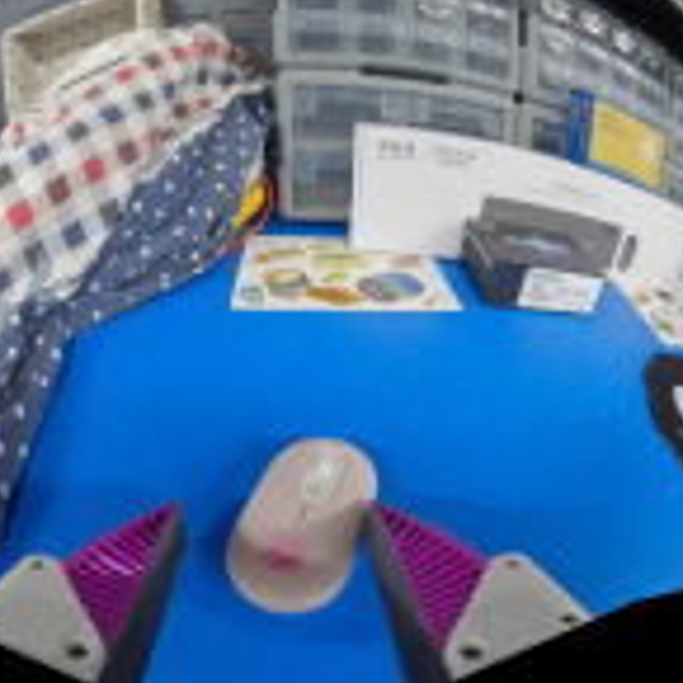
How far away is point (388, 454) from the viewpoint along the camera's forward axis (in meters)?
0.247

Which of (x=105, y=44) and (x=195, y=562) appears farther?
(x=105, y=44)

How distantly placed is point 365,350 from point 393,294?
92 mm

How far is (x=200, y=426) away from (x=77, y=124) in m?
0.265

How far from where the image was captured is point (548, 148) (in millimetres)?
433

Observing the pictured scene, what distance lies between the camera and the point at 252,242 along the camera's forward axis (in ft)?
1.510

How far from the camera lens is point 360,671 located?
14.3cm

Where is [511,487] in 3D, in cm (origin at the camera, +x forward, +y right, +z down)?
(23.1, 10.9, 8.9)

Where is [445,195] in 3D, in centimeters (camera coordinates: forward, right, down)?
(41.3, 11.5, -15.4)

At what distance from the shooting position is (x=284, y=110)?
407mm

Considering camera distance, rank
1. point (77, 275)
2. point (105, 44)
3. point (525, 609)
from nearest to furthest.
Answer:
point (525, 609)
point (77, 275)
point (105, 44)

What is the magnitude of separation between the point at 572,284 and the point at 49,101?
604mm

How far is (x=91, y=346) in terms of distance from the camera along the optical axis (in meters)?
0.300

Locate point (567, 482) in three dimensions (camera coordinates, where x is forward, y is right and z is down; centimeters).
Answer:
(23.4, 15.7, 9.2)

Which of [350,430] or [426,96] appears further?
[426,96]

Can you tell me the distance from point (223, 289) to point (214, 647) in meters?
0.309

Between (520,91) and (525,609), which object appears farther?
(520,91)

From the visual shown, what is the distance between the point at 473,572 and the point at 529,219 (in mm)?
425

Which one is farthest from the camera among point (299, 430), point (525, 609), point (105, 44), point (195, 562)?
point (105, 44)

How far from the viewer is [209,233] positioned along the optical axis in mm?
367

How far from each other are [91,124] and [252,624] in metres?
0.371

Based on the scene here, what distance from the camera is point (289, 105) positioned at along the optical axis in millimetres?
404

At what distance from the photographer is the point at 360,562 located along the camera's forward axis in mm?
188
